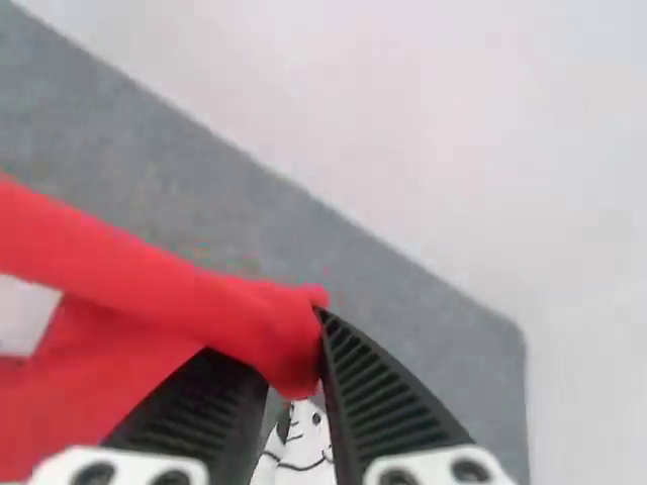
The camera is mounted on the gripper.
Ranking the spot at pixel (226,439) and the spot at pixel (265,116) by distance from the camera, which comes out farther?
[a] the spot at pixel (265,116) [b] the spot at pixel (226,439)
[a] the spot at pixel (265,116)
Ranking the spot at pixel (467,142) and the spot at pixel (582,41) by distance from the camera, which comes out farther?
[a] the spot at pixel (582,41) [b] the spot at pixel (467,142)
[b] the spot at pixel (467,142)
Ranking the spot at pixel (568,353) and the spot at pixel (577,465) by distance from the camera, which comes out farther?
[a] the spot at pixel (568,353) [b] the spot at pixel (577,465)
[a] the spot at pixel (568,353)
